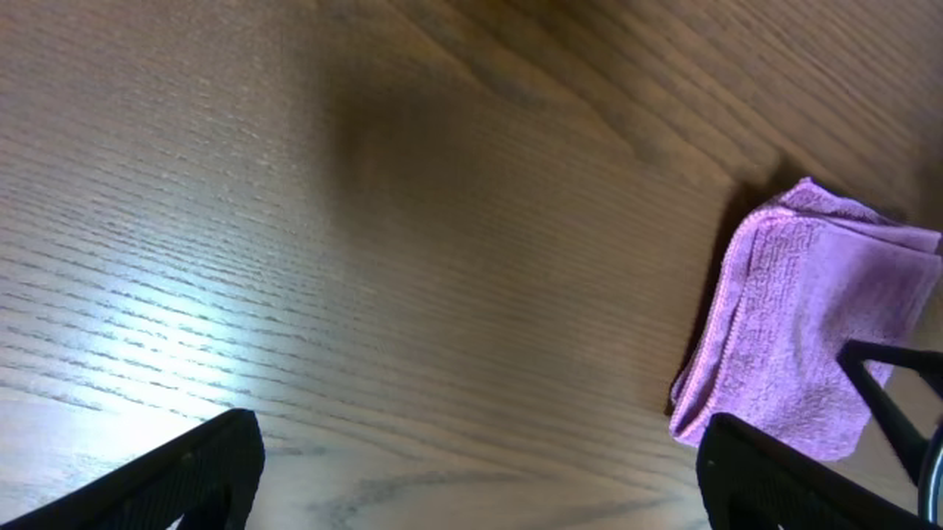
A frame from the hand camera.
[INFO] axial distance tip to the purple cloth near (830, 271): 185 mm
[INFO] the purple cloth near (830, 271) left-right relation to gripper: right
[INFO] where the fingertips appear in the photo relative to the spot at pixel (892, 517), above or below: above
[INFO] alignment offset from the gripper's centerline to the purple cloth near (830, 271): right 215 mm; down 56 mm
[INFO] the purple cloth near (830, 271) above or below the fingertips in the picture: above
